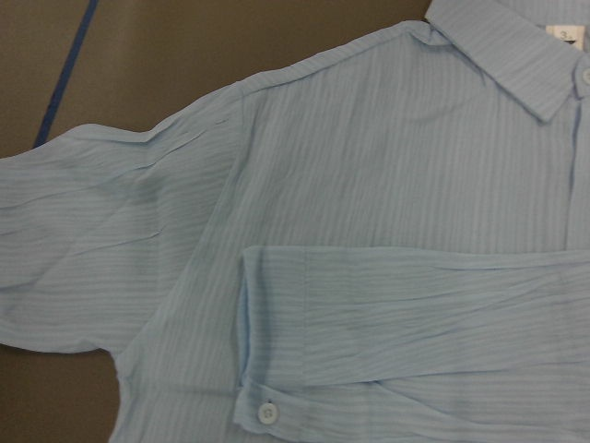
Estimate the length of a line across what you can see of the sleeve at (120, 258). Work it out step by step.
Real span ≈ 17.2 cm
Endpoints: (120, 129), (120, 351)
Apparent span = 351 − 129 = 222 px
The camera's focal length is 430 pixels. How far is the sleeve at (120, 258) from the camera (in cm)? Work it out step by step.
Depth = focal length × real span / apparent span = 430 × 17.2 / 222 = 33.3 cm
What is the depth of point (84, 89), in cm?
36.5
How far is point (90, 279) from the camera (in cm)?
31.3
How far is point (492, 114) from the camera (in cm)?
30.1
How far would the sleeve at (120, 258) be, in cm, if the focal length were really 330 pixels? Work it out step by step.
Depth = focal length × real span / apparent span = 330 × 17.2 / 222 = 25.6 cm
